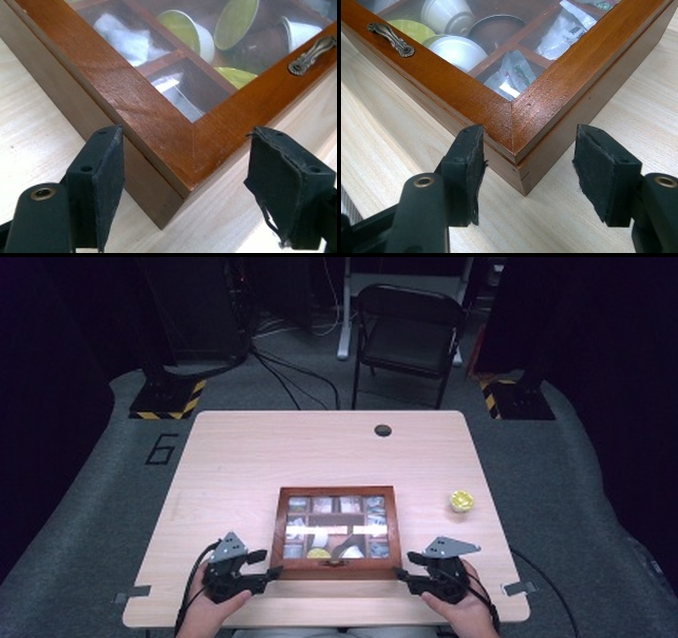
Looking at the point at (131,190) and the point at (149,188), what sits nearer the lens is the point at (149,188).
Comparing how far the metal handle near (314,54) and the point at (248,157) are from the camera, the farther is the point at (248,157).
Of the point at (29,148) and the point at (242,41), the more distant from the viewpoint is the point at (242,41).
In camera coordinates, the point at (223,136) has a depth of 12.0 centimetres.
The point at (261,228) is at a depth of 16.3 centimetres.
